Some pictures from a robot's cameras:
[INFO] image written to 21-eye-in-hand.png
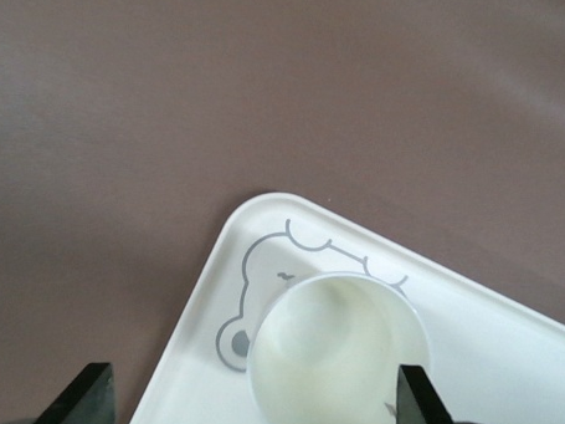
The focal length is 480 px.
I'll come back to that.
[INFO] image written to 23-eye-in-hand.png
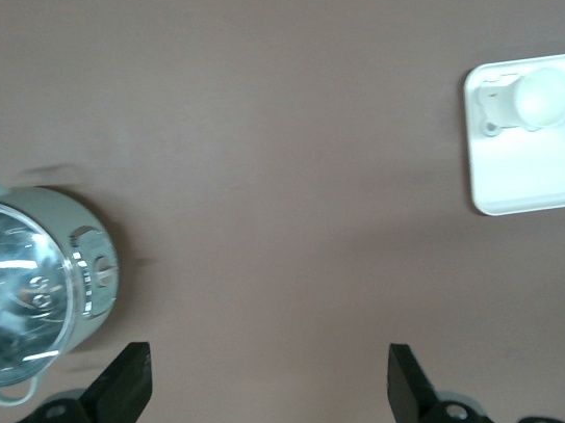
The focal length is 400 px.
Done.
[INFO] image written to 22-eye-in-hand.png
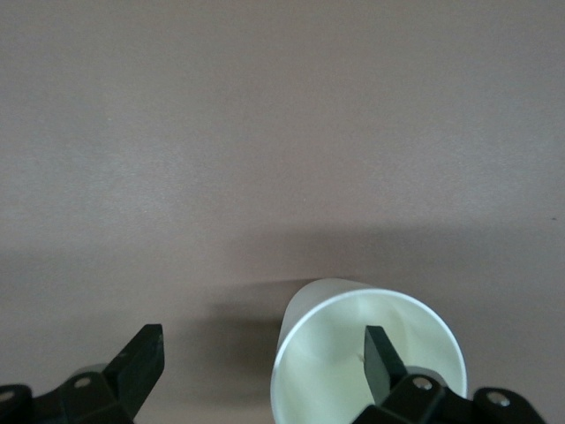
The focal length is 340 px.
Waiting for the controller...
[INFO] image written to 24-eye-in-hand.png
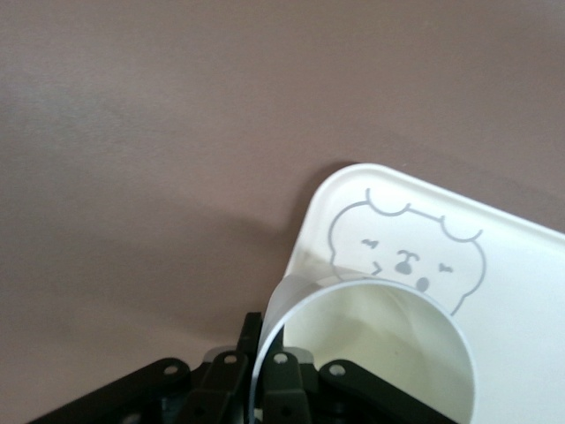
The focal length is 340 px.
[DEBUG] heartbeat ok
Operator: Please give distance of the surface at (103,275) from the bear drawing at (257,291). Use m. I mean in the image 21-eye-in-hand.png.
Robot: 0.086
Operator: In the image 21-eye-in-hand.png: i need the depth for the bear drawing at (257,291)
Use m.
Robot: 0.269
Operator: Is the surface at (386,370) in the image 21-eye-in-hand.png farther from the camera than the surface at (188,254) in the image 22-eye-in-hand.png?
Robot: Yes.
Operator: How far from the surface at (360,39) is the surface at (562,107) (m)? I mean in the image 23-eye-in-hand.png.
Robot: 0.283
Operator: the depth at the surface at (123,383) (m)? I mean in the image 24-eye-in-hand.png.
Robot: 0.105
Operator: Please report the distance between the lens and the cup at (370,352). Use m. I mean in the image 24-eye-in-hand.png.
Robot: 0.185
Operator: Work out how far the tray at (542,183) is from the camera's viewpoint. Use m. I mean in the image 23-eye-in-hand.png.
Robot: 0.590
